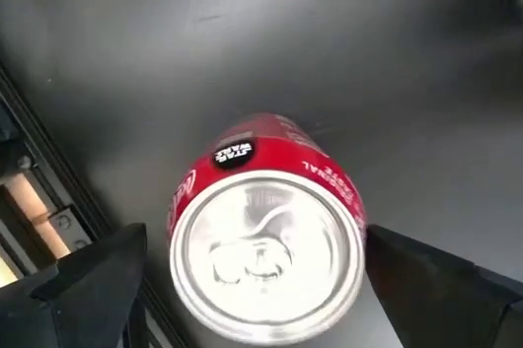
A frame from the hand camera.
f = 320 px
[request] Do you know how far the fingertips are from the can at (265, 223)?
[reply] about 0.024m
